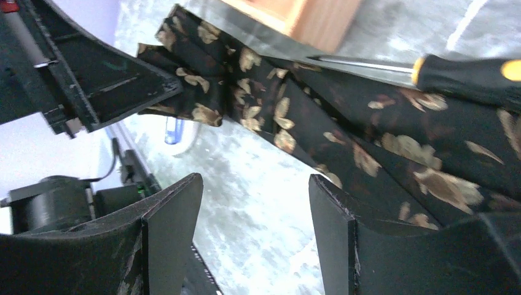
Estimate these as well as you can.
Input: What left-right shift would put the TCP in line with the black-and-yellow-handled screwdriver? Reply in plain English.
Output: Maybe 9.6 cm right.
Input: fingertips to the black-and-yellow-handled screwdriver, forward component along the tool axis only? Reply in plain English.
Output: Around 1.1 cm forward.
